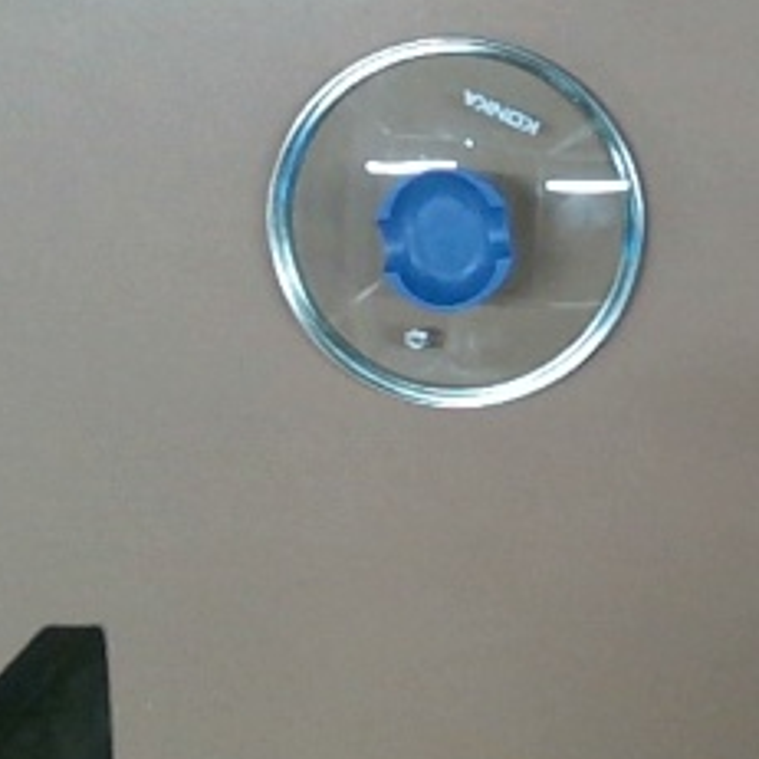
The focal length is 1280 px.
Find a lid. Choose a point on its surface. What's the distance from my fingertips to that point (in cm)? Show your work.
Where the fingertips would meet: at (485, 712), depth ≈ 16.4 cm
Lid: at (458, 192), depth ≈ 53.4 cm
Ahead = object depth − fingertip depth = 53.4 − 16.4 = 37.0 cm
Right of the fingertips ≈ -3.4 cm
Down from the fingertips ≈ -7.8 cm
Straight-line distance = √(ahead² + right² + down²) = √(37.0² + (-3.4)² + (-7.8)²) = 38.0 cm
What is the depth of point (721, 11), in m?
0.575
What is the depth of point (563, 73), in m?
0.579
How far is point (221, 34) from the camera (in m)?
0.582
